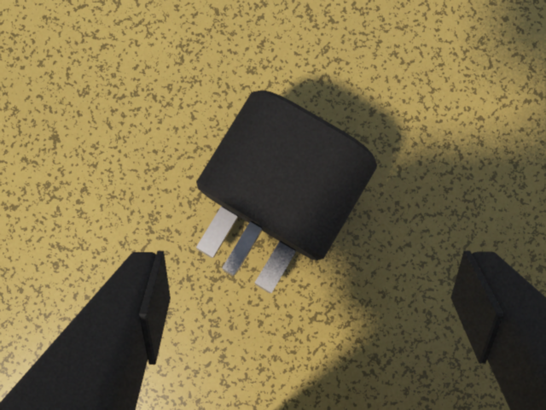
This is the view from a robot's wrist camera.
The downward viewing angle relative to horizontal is 84 deg.
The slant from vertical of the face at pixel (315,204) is 79 deg.
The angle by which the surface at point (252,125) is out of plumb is 63 deg.
